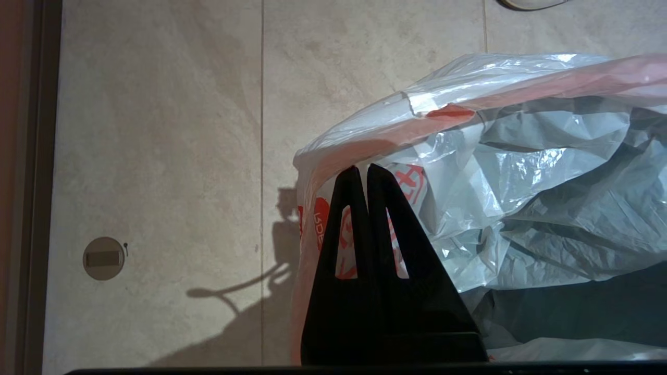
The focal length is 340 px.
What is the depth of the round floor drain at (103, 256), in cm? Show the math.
Physical size ≈ 6.3 cm
Edges: (103, 237), (103, 279)
Size in the image = 279 − 237 = 42 px
Distance = focal length × physical size ÷ size in the image = 340 × 6.3 ÷ 42 = 51.0 cm
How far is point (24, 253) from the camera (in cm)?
46.0
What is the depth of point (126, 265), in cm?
50.1
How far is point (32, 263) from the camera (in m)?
0.467
